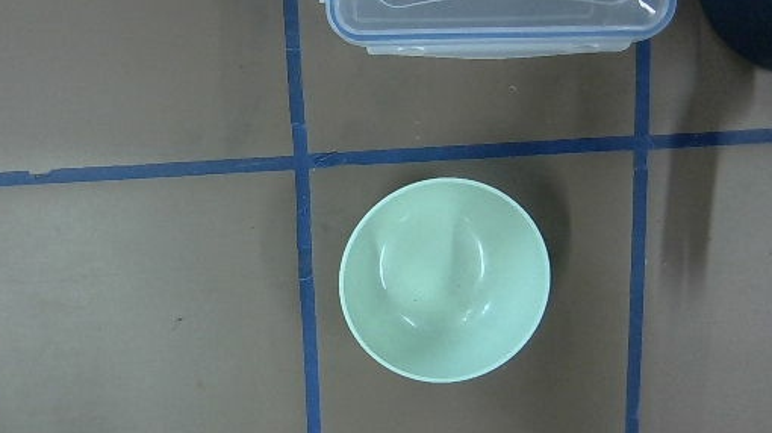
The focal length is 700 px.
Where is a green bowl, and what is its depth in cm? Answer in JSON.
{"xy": [444, 277], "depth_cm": 50.2}
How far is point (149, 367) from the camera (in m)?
0.52
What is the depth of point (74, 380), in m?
0.52
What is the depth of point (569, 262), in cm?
50.6
